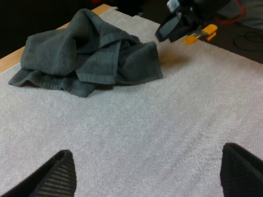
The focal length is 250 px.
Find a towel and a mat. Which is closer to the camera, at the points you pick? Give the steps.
Towel: pixel (91, 53), depth ~ 56.3 cm
Mat: pixel (164, 115), depth ~ 49.5 cm
Depths: 49.5 < 56.3
Closer to the camera: mat
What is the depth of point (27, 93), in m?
0.539
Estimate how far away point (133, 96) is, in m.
0.533
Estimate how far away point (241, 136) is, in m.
0.460
